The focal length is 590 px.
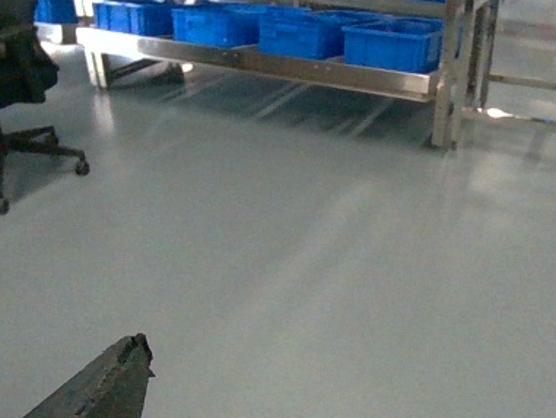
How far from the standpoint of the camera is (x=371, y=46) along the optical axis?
2.36 m

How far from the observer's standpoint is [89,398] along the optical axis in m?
0.08

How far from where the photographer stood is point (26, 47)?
6.970 feet

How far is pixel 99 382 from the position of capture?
3.38 inches

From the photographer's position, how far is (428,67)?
7.833 feet

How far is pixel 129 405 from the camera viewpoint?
92mm
